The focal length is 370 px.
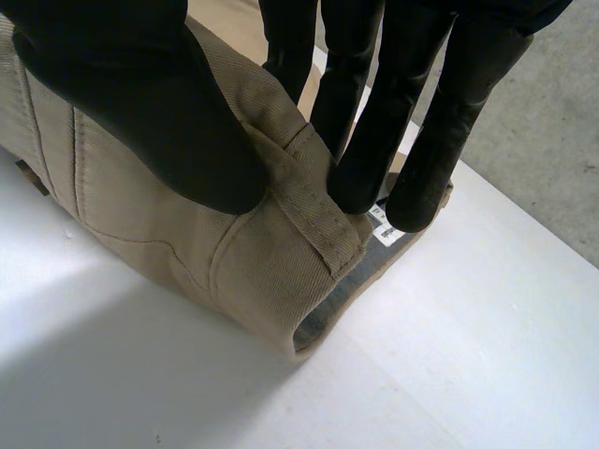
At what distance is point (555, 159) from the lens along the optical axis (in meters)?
0.576

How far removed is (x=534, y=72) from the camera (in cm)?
55.4

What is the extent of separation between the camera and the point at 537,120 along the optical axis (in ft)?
1.874

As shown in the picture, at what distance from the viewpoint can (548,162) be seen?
581 mm

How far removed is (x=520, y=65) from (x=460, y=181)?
0.208 meters

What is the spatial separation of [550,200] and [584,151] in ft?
0.285

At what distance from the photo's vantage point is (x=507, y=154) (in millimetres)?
606

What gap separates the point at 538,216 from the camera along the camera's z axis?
61.0cm

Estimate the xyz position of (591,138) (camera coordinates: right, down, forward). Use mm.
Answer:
(442, -124, 546)

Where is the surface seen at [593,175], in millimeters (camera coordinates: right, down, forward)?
(455, -71, 558)

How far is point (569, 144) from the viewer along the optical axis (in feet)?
1.839

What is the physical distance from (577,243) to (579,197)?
7.7cm

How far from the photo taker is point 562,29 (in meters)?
0.523

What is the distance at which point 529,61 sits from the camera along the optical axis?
55.3 cm

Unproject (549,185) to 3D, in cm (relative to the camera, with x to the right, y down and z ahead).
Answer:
(40.9, -5.8, 59.0)
